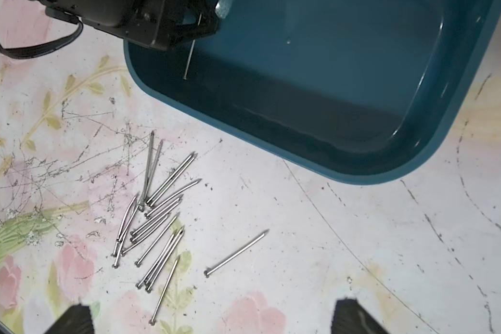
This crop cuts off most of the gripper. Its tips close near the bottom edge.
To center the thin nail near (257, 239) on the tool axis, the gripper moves 41 millimetres to the right and 119 millimetres down.
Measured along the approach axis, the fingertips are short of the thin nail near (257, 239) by 159 millimetres.
